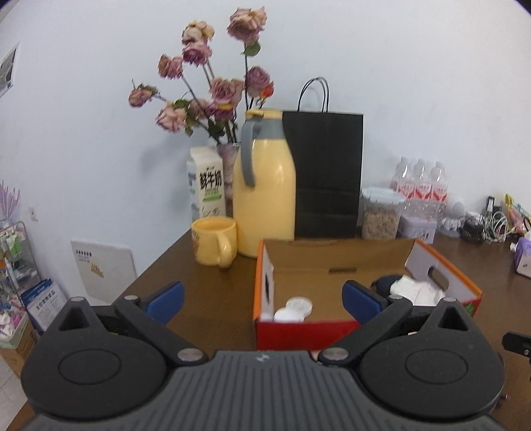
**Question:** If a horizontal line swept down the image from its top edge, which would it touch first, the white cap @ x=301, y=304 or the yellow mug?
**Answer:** the yellow mug

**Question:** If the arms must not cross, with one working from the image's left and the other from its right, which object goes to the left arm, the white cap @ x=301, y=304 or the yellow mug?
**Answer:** the yellow mug

